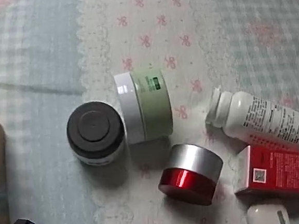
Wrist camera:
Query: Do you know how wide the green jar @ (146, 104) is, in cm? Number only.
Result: 4.3
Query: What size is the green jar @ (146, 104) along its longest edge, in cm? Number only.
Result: 6.6
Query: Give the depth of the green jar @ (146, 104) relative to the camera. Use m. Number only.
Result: 0.274
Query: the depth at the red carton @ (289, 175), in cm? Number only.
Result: 29.4
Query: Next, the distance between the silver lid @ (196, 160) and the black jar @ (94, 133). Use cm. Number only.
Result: 9.2
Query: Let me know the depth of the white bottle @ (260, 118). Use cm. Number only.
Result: 30.5
